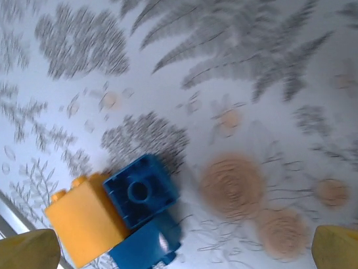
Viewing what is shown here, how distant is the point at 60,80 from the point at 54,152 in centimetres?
5.0

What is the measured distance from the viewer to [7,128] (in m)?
0.185

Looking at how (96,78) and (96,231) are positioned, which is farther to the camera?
(96,78)

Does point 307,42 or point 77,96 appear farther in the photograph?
point 77,96

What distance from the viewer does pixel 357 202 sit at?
0.475 feet

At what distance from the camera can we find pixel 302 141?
0.152m

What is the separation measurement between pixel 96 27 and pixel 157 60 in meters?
0.050

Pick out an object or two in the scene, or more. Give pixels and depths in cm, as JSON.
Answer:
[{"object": "yellow-orange brick", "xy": [86, 218], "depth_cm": 14.0}]

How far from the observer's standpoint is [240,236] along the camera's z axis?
0.154 meters

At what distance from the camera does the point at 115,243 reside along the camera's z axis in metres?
0.136

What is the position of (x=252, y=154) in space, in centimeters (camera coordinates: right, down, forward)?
(4.5, 1.2, 15.6)

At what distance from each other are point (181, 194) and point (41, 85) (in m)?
0.124

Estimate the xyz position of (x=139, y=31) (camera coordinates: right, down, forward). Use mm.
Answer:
(-26, -68, 173)

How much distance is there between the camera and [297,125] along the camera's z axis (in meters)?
0.153

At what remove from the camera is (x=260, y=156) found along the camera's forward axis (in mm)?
155

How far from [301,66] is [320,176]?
0.219 ft

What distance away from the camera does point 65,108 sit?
0.584 ft
